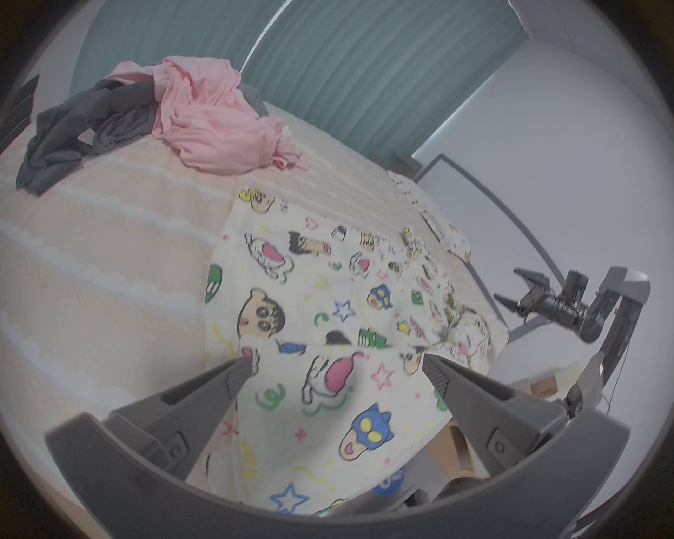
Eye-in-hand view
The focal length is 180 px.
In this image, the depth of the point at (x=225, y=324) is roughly 119 mm.
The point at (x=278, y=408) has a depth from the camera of 93 mm.
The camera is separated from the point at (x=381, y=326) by 218 mm.
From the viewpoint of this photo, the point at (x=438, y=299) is 404 mm away.
